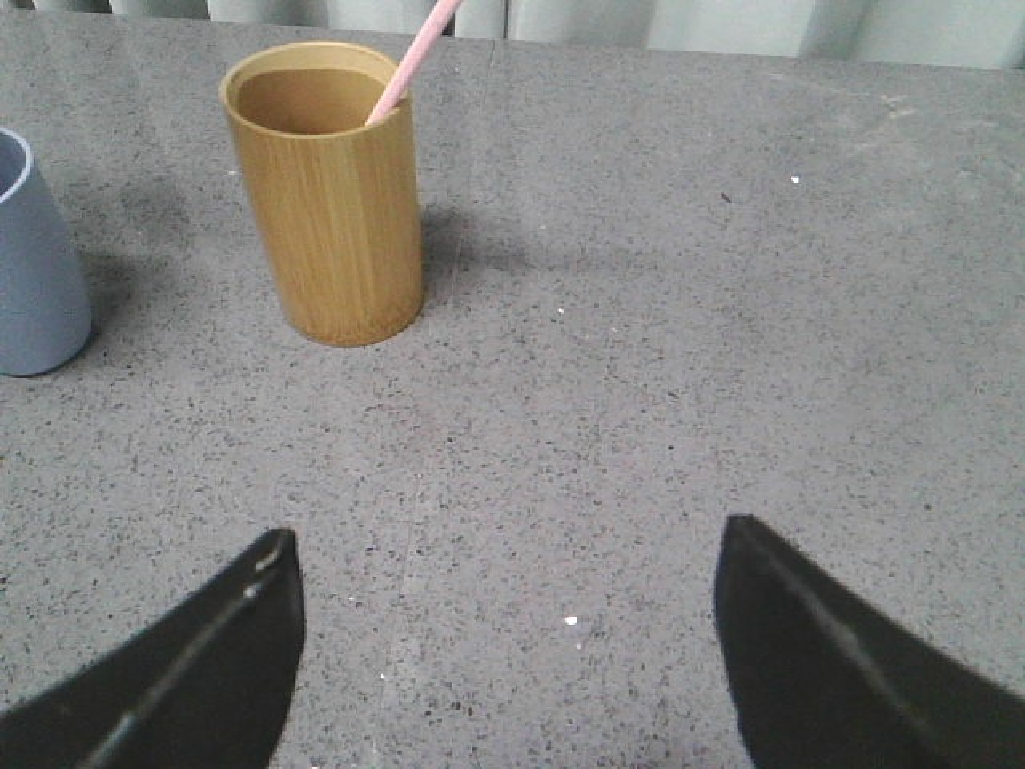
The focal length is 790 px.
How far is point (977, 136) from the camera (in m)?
0.57
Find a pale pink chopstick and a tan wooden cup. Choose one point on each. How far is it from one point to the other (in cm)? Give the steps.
Pale pink chopstick: at (414, 55), depth ~ 31.3 cm
Tan wooden cup: at (329, 199), depth ~ 34.3 cm
Difference in the image plane ~ 6.5 cm
Depth difference = 34.3 - 31.3 = 3.0 cm
Straight-line distance = sqrt(difference in the image plane**2 + depth difference**2) = sqrt(6.5**2 + 3.0**2) = 7.2 cm
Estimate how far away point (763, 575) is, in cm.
9.7
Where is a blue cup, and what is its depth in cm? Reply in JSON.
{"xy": [32, 265], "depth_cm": 35.8}
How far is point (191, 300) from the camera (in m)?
0.44
